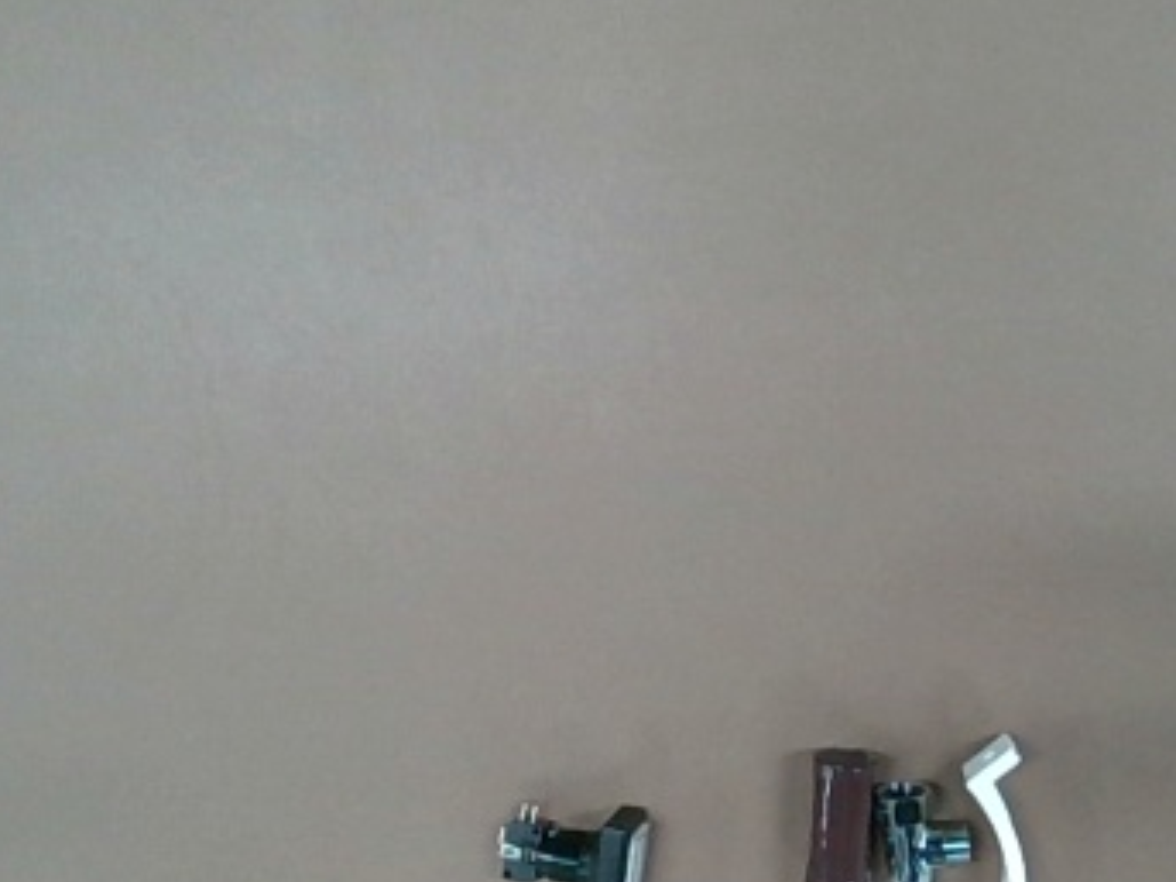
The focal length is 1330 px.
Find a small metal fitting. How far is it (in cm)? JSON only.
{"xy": [924, 845], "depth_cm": 58.5}
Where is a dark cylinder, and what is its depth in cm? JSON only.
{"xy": [841, 832], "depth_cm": 57.7}
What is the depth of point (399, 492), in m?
0.586
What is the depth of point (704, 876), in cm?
61.0
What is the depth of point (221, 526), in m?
0.591
